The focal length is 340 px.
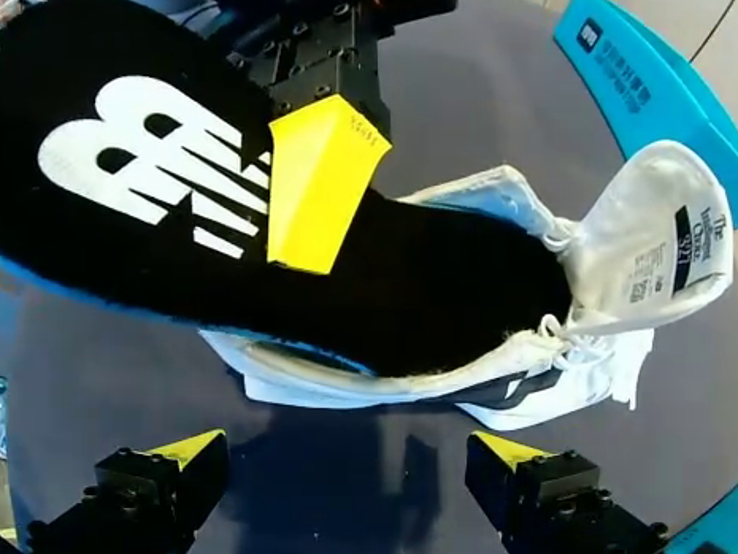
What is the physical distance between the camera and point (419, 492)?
0.17 meters

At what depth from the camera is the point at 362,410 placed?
189 millimetres

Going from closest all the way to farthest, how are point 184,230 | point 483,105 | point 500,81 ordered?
1. point 184,230
2. point 483,105
3. point 500,81

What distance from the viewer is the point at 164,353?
18.8 cm

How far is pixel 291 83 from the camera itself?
7.6cm

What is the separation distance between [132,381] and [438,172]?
0.916 ft

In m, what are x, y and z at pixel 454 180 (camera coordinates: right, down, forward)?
(0.070, -0.080, 0.259)

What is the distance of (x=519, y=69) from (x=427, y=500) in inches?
19.04

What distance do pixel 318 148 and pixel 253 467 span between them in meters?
0.18

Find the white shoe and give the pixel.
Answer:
[645, 267]

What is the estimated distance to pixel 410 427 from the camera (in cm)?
18.8

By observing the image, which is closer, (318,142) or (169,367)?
(318,142)

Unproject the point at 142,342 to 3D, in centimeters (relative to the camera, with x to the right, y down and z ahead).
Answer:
(-15.6, 4.1, 18.9)

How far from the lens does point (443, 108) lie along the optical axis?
0.29 meters

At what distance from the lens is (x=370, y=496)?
0.17m

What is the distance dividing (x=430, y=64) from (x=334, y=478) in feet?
1.33

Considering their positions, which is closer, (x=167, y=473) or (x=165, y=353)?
(x=167, y=473)

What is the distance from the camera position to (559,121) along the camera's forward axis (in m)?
0.32
